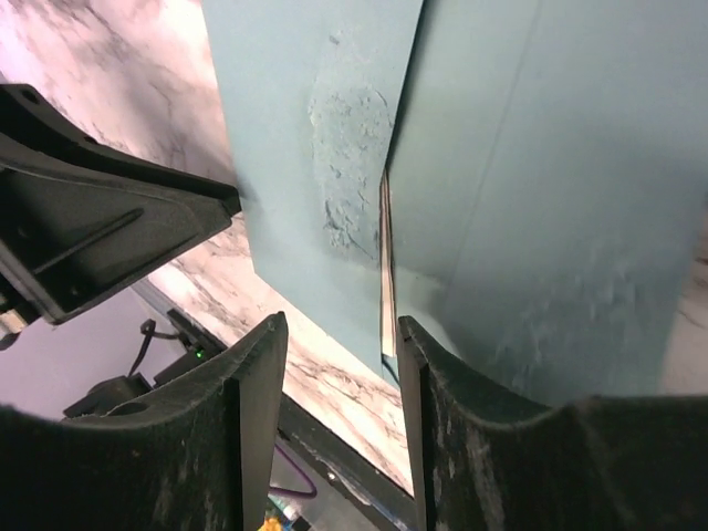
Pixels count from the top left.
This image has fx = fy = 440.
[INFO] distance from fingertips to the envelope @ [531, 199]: 8 cm.
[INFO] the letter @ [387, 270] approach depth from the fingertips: 2 cm.
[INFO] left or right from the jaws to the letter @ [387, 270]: Right.
